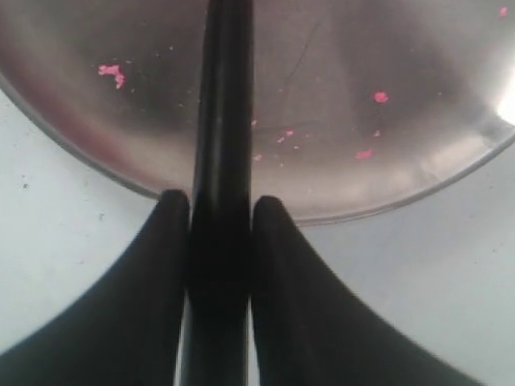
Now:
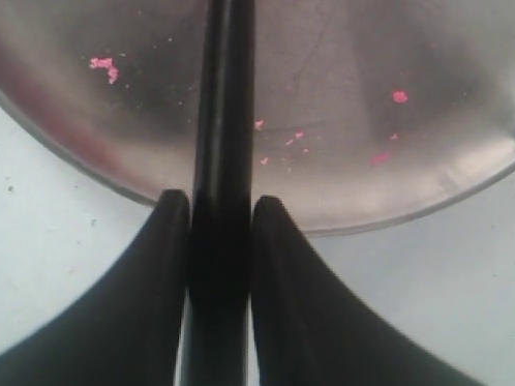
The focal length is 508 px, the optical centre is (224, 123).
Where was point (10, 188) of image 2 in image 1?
[25, 186]
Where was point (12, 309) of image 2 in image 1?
[26, 300]
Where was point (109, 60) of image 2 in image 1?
[115, 67]
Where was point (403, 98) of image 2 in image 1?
[384, 99]
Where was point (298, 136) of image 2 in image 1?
[289, 134]
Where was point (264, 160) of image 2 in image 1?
[257, 157]
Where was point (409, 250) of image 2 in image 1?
[393, 240]
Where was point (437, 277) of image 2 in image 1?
[420, 266]
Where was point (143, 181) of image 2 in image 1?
[148, 175]
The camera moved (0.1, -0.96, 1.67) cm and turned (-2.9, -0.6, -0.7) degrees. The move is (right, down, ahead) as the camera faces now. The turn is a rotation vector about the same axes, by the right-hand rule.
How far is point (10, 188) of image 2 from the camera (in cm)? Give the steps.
Same point in image 1: (25, 186)
Lens distortion: small
Without the rotation = (25, 186) rotated by (2.9, 0.6, 0.7) degrees = (31, 157)
Shift in y = 157 - 188 = -31 px
Pixels from centre = 157 - 123 = 34 px
Depth = (focal length · move down - pixels from centre · move ahead) / shift = (508 · (-0.96) - 34 · 1.67) / (-31) = (-487.68 - 56.78) / (-31) = -544.46 / (-31) = 17.6 cm
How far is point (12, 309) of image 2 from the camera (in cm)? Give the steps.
Same point in image 1: (26, 300)
Lens distortion: small
Without the rotation = (26, 300) rotated by (2.9, 0.6, 0.7) degrees = (33, 269)
Shift in y = 269 - 309 = -40 px
Pixels from centre = 269 - 123 = 146 px
Depth = (focal length · move down - pixels from centre · move ahead) / shift = (508 · (-0.96) - 146 · 1.67) / (-40) = (-487.68 - 243.82) / (-40) = -731.5 / (-40) = 18.3 cm
